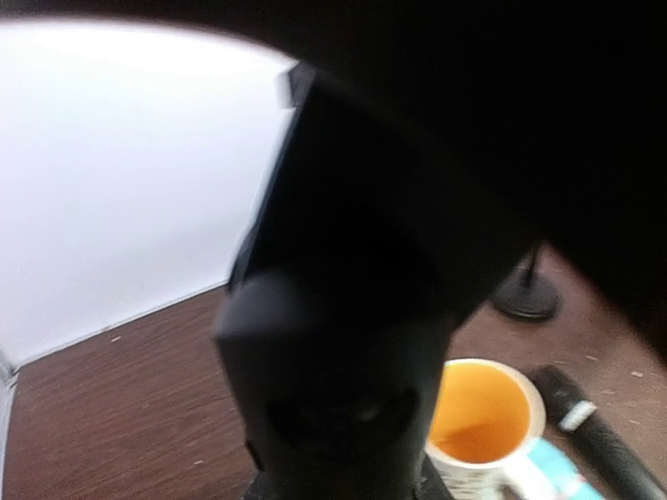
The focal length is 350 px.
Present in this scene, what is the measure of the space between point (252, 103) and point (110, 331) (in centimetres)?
42.4

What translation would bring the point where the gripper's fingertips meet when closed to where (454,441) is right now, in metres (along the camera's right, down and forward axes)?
(0.094, 0.101, 0.168)

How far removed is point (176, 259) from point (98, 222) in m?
0.143

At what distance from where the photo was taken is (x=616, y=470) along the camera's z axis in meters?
0.207

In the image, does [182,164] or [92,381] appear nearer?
[92,381]

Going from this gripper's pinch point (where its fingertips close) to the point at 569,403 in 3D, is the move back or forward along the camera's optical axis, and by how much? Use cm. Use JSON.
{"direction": "forward", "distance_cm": 17.8}

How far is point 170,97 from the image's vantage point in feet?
1.396

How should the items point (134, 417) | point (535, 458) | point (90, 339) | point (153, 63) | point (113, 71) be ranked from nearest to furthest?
1. point (535, 458)
2. point (134, 417)
3. point (113, 71)
4. point (153, 63)
5. point (90, 339)

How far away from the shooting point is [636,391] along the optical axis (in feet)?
0.974

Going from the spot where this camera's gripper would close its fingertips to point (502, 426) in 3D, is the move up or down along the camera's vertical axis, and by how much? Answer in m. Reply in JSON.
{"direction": "down", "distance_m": 0.071}

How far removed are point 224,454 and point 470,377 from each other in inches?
9.67

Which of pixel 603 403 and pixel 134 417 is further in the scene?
pixel 134 417

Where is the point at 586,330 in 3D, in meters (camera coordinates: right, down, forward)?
(0.333, 0.096, 0.394)

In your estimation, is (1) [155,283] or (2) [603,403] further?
(1) [155,283]

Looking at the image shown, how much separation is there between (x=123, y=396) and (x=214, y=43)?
501mm

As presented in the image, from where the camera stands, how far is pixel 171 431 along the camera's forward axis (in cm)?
32.1

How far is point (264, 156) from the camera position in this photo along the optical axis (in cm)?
54.3

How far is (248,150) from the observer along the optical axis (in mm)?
525

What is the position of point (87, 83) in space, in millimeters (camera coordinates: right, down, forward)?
(-349, -241, 349)

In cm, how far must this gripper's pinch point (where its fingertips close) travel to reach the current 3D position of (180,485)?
28.6

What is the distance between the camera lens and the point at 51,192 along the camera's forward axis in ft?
1.231

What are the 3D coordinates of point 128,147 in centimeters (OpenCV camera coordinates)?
(-30.6, -16.2, 42.1)

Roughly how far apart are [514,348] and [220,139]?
506 millimetres

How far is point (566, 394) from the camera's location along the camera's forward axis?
0.915 ft

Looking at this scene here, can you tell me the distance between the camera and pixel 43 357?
1.341 ft

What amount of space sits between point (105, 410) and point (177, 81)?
45.3cm

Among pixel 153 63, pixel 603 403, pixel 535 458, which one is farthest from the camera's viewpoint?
pixel 153 63
